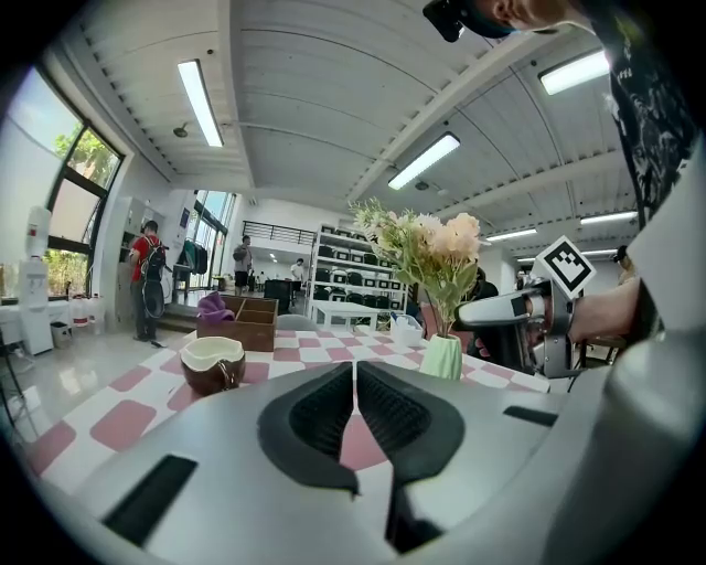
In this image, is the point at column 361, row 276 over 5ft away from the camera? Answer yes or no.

yes

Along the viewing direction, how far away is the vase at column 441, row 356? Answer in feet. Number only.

0.6

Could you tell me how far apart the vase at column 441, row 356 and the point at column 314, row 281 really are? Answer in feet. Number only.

8.5

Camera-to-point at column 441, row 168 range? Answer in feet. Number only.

6.8

